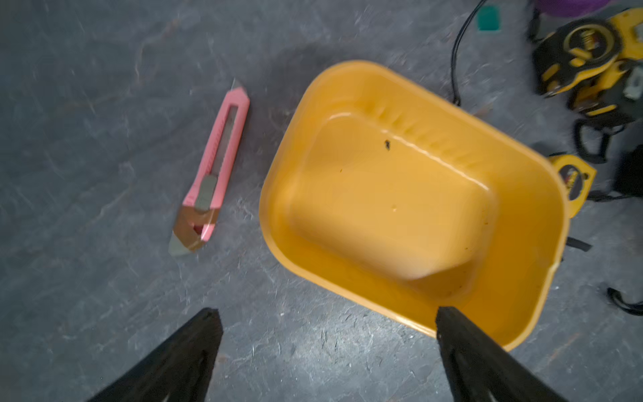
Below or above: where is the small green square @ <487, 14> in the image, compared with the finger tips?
The small green square @ <487, 14> appears above the finger tips in the image.
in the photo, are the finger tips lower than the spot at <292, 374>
No.
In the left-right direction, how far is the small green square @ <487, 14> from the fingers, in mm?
Estimate: 191 millimeters right.
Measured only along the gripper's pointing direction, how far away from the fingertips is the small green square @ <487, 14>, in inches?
About 10.2 inches along the axis.
